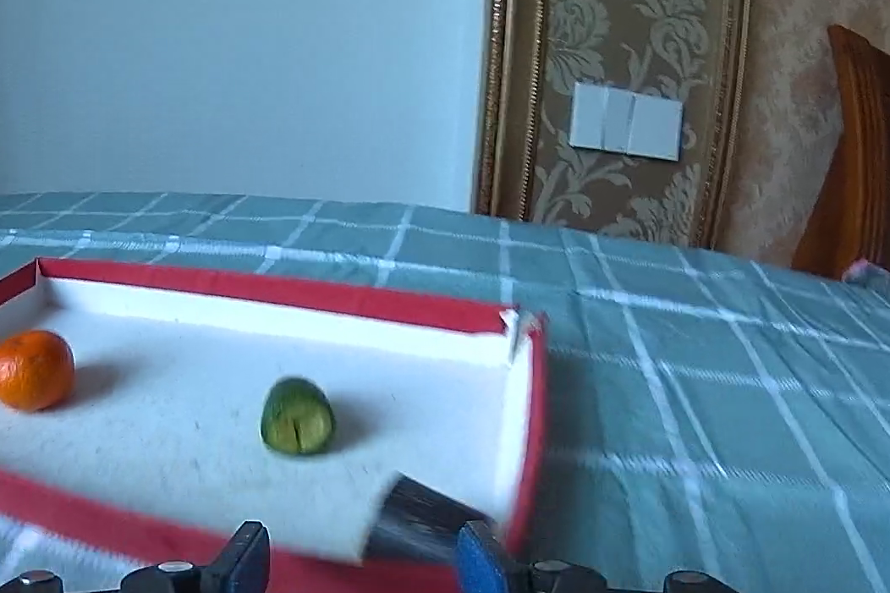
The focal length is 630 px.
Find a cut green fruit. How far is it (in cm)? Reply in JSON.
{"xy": [297, 414], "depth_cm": 26.5}
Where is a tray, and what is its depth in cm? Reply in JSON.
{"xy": [151, 464], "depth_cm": 26.5}
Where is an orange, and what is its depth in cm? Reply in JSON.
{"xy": [30, 369], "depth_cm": 27.4}
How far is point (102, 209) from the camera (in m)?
0.617
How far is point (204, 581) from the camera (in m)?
0.094
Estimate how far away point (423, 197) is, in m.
0.896
